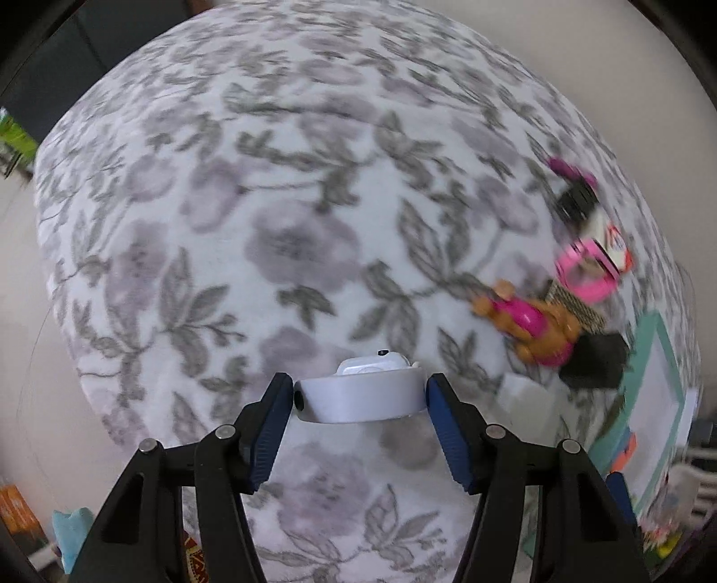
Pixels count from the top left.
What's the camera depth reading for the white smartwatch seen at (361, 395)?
approximately 100mm
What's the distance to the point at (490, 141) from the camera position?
approximately 198mm
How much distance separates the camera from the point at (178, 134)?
approximately 169mm
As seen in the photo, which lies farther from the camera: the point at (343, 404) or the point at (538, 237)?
the point at (538, 237)
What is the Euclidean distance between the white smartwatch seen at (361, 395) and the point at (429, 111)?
approximately 237mm
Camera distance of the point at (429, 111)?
approximately 194mm
